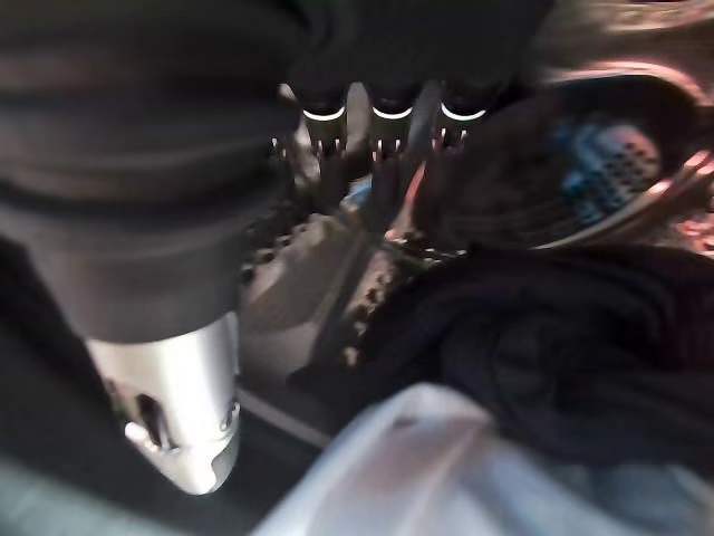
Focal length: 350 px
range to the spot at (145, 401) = 2.9 in.
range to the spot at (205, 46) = 1.7 in.
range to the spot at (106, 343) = 2.6 in.
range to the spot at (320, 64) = 2.5 in.
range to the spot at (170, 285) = 2.3 in.
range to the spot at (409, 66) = 2.6 in.
